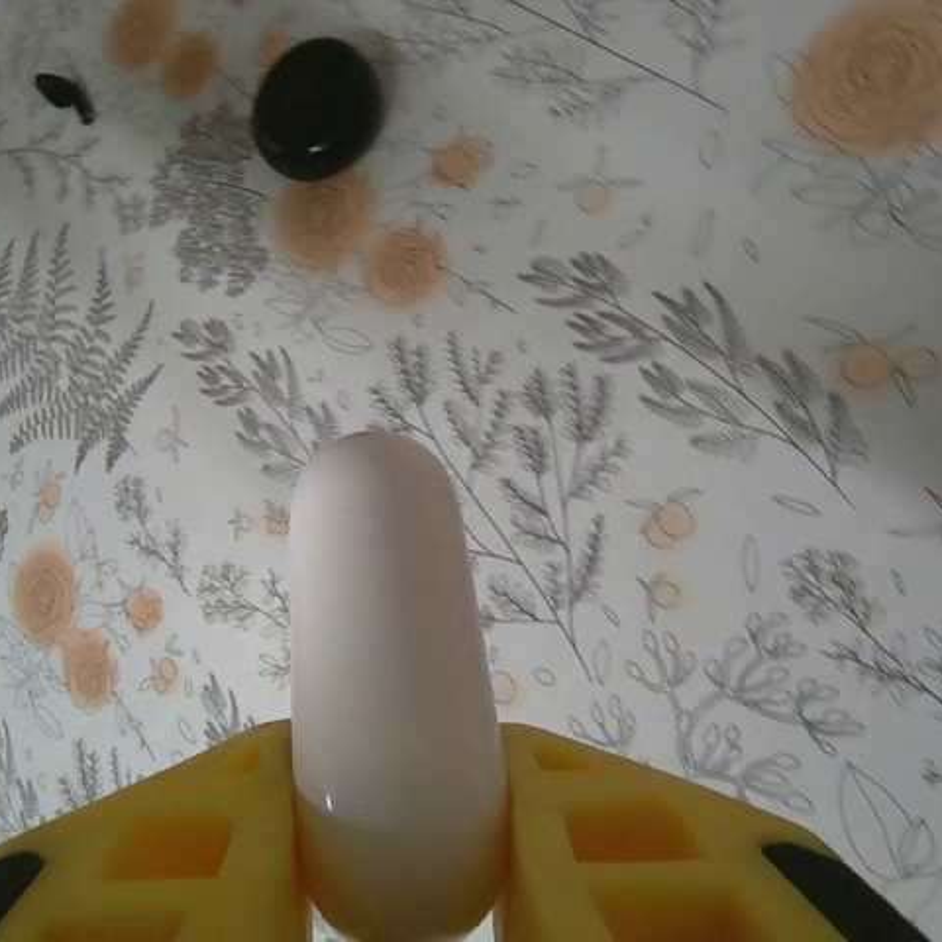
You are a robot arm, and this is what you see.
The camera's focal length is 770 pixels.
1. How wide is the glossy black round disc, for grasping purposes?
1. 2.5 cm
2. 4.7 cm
2
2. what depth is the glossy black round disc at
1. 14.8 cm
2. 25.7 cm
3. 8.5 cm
2
